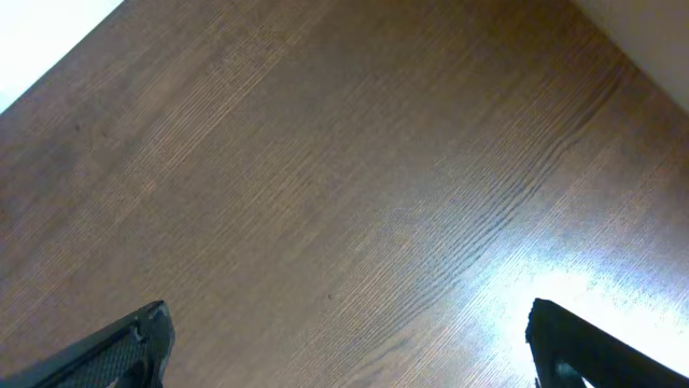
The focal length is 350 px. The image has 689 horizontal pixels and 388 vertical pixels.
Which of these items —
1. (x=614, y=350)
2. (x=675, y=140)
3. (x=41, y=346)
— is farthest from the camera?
(x=675, y=140)

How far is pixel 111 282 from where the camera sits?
1.043 ft

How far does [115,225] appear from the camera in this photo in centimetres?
32.1

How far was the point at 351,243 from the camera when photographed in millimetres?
336

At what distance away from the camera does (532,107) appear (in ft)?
1.167

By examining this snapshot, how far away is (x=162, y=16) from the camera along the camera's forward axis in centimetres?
33.4

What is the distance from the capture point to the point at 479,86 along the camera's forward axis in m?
0.353

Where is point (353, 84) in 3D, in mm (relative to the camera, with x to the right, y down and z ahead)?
(12, -106, 344)

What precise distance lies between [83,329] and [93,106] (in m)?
0.205

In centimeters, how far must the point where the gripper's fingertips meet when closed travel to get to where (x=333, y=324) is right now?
25.2

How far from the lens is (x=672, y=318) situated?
0.353 meters

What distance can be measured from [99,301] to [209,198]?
0.443 feet

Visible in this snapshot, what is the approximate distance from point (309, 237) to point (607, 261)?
0.995 feet

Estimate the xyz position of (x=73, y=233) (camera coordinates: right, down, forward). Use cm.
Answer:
(-24.6, 3.7, 31.8)

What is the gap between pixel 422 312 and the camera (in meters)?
0.337

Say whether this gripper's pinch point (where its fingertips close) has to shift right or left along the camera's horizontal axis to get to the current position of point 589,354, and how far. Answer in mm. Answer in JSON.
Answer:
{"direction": "right", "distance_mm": 50}

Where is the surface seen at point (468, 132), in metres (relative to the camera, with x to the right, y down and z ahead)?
(0.128, -0.061, 0.350)

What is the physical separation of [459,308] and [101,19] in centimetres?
44.1

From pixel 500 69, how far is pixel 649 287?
0.270 meters

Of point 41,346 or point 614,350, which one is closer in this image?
point 614,350

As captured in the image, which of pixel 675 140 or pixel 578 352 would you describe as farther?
pixel 675 140

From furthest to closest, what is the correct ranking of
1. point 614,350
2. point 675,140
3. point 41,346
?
point 675,140, point 41,346, point 614,350

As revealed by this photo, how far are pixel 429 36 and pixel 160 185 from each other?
0.300m

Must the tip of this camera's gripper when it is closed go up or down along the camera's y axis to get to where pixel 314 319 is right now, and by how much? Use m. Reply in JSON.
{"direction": "down", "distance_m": 0.085}

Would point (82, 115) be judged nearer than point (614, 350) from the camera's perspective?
No

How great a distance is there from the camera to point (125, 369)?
0.079 metres

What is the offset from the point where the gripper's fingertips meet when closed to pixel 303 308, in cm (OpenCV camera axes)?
(-3.6, 7.4, 23.4)
